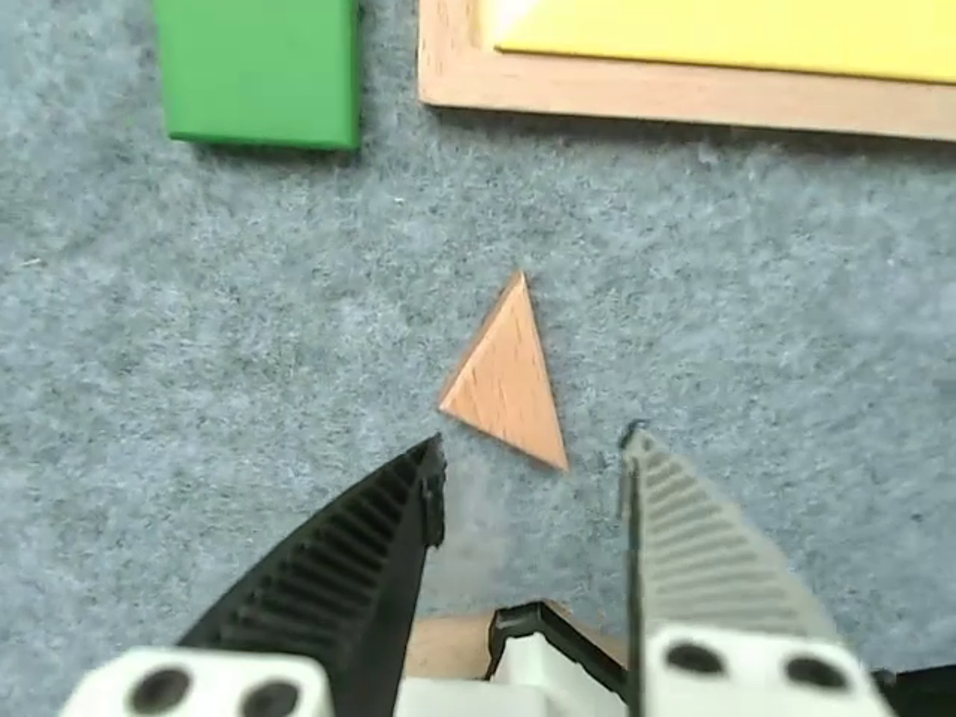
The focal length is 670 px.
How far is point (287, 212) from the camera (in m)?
0.140
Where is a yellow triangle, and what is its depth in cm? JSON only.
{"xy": [901, 41], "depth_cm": 11.9}
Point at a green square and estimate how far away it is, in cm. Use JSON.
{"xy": [257, 70], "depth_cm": 12.1}
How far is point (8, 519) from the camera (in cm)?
17.0
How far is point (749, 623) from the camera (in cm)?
7.9
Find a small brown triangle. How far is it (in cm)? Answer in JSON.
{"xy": [496, 392], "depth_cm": 15.1}
